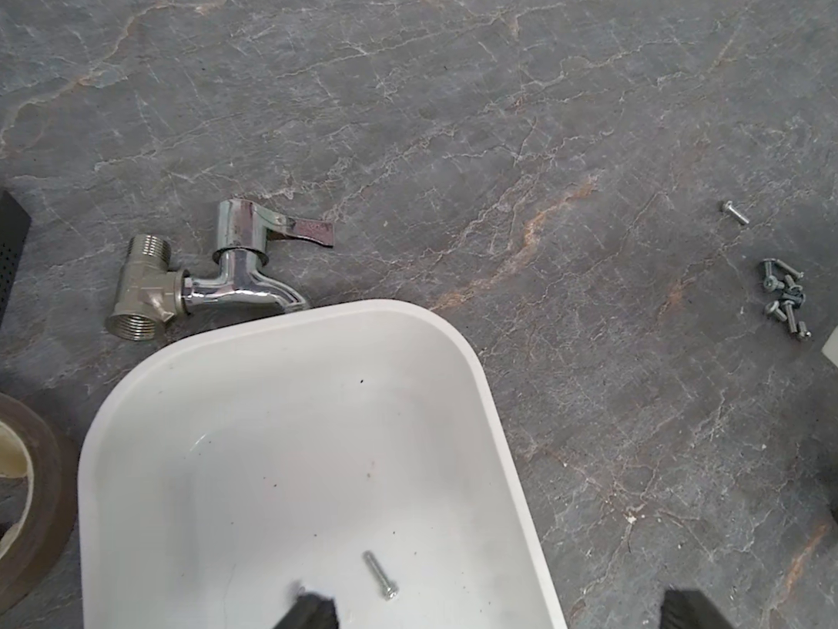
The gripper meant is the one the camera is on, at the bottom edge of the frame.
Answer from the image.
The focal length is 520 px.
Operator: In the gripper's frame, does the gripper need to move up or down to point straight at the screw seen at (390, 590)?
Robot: It's down.
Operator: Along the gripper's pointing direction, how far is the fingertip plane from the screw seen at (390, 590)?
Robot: Estimated 109 millimeters.
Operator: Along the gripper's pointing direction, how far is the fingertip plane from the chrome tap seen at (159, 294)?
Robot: Estimated 185 millimeters.
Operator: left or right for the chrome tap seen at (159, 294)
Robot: Left, that's it.
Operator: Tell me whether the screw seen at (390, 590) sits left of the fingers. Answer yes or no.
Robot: Yes.
